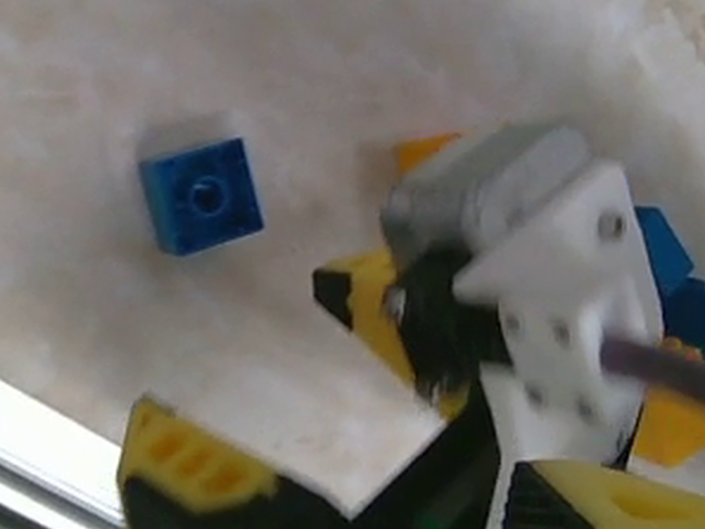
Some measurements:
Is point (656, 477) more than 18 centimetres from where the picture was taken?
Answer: yes
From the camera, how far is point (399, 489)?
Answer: 20.3 centimetres from the camera.
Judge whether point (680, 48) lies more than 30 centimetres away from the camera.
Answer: yes
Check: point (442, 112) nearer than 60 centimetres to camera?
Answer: yes
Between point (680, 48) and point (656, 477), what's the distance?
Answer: Estimated: 18.8 centimetres.
